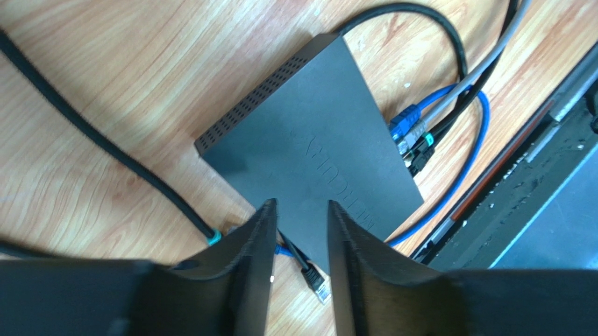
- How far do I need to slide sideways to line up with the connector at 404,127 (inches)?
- 2.9 inches right
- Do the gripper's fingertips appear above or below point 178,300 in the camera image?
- above
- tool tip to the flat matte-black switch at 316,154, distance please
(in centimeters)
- 4.8 centimeters
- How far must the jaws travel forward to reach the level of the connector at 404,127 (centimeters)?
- 8.5 centimeters
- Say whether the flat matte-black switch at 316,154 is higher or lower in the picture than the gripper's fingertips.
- higher
